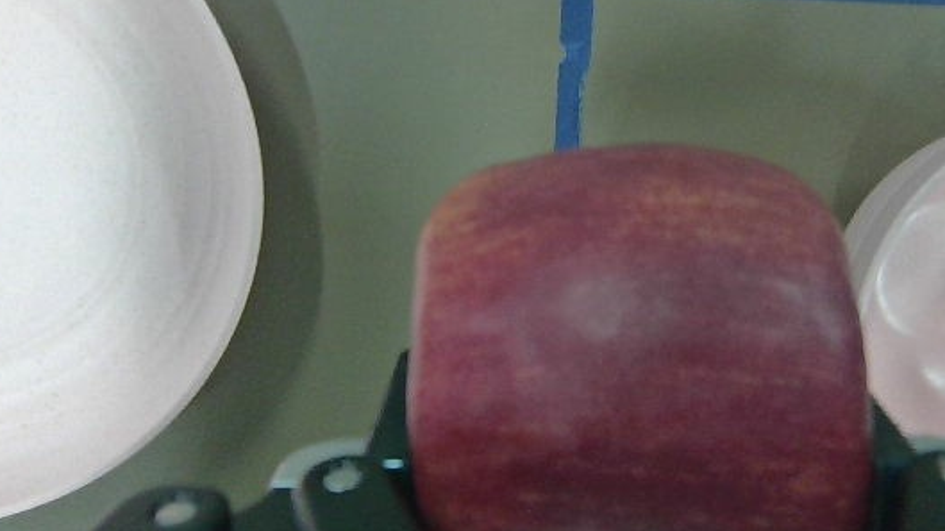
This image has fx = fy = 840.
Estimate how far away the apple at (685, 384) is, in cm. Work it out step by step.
Real span: about 6.9 cm
Edges: (409, 384), (865, 384)
Span in the image = 865 - 409 = 456 px
Distance from the camera = focal length * real span / span in the image = 840 * 6.9 / 456 = 12.7 cm
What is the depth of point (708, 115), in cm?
26.2
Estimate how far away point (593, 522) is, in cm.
11.8
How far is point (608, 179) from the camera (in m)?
0.139
